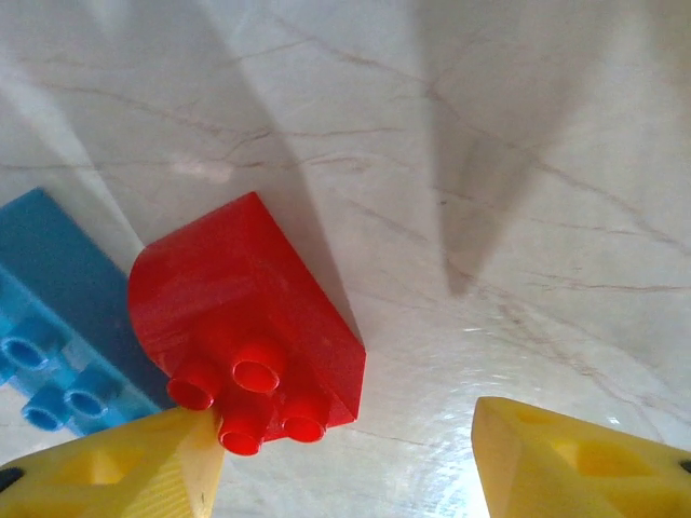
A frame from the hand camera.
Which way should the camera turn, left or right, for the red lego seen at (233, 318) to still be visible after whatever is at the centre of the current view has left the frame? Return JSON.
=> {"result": "left"}
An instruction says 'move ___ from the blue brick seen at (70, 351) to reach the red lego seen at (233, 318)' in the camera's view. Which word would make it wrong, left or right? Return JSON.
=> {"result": "left"}
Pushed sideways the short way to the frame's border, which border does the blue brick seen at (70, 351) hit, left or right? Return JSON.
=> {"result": "left"}
